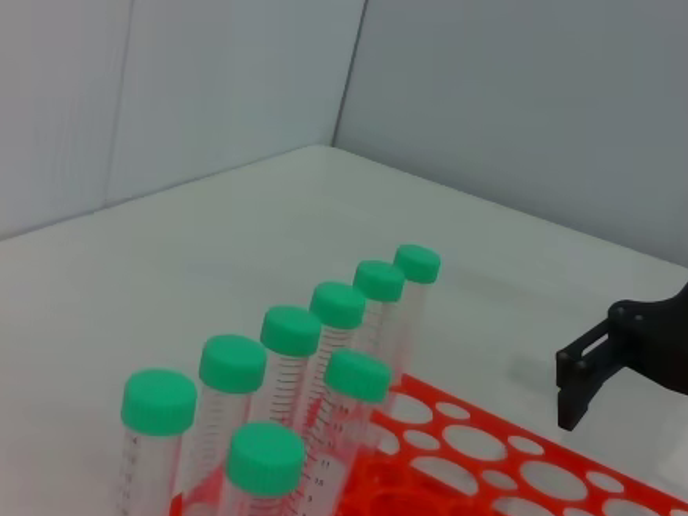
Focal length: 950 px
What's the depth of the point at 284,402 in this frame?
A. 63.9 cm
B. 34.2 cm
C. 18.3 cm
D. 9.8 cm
B
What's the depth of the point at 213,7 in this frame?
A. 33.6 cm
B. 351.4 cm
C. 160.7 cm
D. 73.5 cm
D
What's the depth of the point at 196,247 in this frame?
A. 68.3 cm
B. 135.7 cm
A
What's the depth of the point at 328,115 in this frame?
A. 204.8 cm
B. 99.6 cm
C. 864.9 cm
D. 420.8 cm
B
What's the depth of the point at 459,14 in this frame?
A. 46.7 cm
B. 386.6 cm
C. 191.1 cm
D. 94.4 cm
D
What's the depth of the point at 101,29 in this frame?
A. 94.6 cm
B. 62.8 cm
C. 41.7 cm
B
